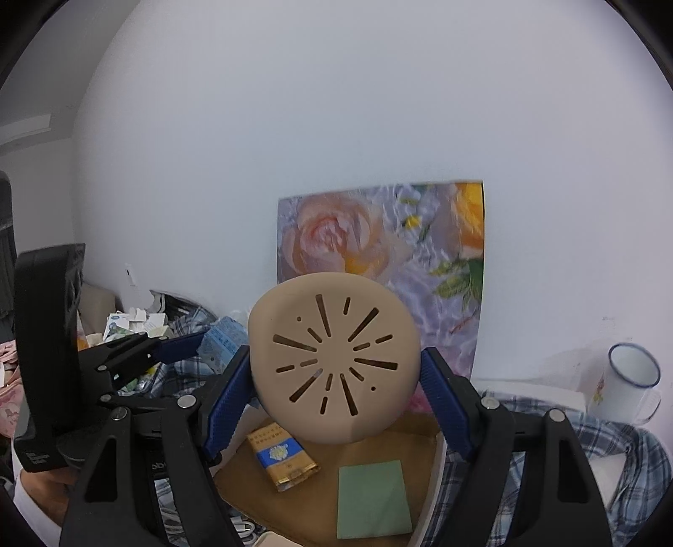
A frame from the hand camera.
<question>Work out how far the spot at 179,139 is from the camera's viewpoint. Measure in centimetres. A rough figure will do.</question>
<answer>47 centimetres</answer>
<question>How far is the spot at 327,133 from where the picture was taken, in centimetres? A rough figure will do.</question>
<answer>33 centimetres</answer>
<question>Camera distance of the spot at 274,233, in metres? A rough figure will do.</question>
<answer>0.42 metres</answer>
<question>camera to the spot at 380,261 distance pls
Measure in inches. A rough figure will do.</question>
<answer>12 inches</answer>
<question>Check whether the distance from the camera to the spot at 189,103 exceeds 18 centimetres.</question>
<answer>Yes</answer>
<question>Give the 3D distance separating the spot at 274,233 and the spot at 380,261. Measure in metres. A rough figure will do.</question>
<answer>0.20 metres</answer>
